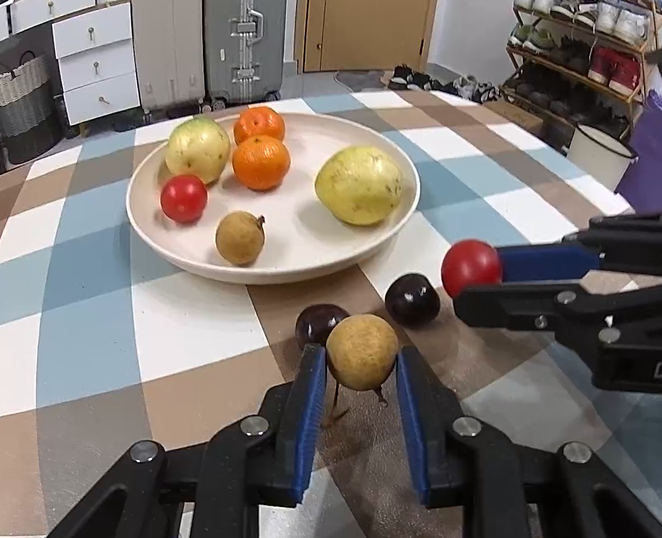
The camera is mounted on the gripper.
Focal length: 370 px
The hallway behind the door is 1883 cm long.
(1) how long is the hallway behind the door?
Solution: 1883 cm
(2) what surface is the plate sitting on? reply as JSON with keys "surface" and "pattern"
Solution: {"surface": "table", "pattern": "checkered"}
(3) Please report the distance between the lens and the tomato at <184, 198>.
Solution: 232 millimeters
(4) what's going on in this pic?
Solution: Two black grippers with blue pads each hold a small round item, one tan and one red, over a checkered table with a plate of fruit on it.
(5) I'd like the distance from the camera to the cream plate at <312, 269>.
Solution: 195 millimeters
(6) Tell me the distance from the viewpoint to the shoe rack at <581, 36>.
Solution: 1183 millimeters
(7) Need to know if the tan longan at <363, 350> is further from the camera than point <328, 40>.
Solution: no
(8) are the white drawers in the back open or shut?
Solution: Shut
